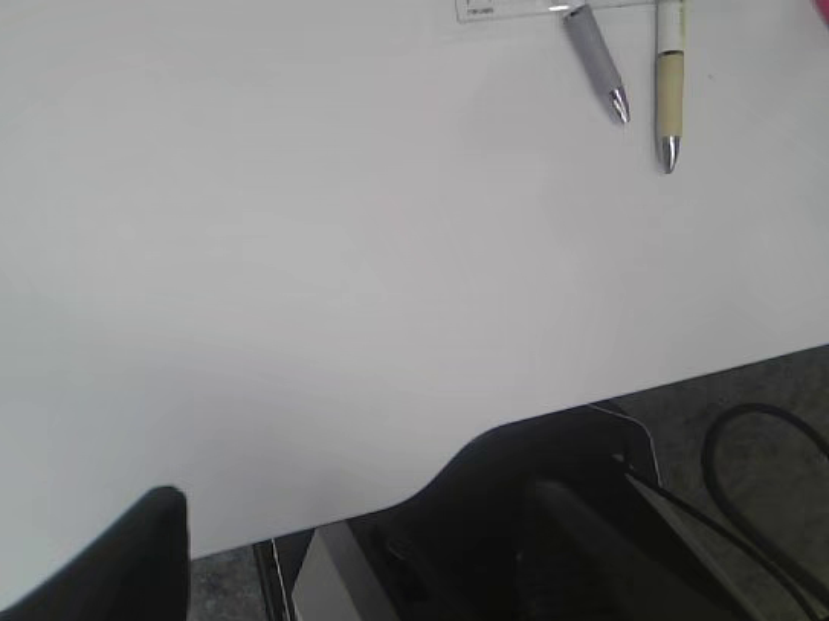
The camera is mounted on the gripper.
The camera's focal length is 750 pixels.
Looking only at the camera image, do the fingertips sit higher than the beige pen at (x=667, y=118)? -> no
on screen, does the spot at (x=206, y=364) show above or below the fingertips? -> above
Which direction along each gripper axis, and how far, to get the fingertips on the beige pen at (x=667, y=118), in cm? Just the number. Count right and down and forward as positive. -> (+14.7, -4.3, +26.4)
